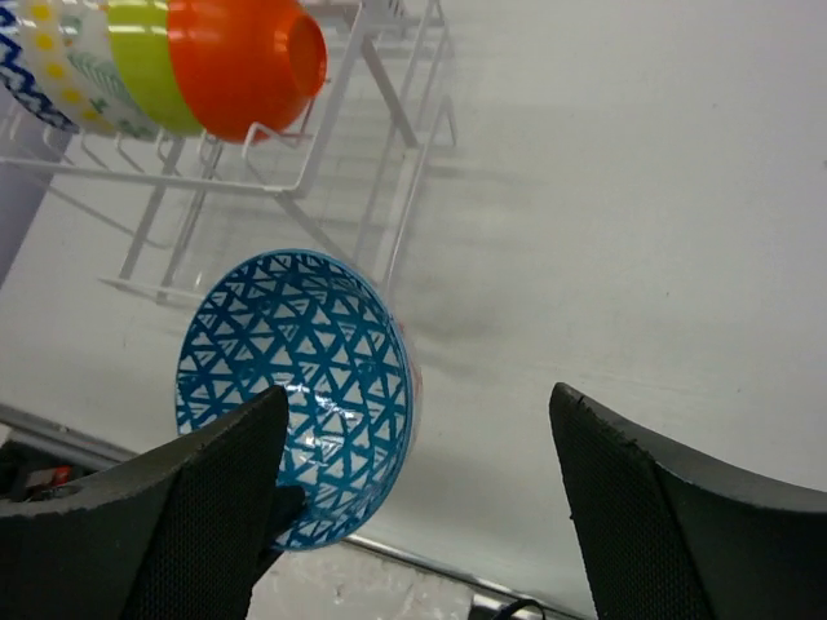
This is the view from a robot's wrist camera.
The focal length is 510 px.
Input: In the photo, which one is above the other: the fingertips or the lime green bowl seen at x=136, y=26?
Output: the lime green bowl seen at x=136, y=26
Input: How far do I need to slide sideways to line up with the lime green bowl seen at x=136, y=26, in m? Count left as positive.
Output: 0.163
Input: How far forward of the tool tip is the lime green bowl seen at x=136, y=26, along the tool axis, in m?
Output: 0.230
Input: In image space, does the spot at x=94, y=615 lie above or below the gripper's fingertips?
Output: below
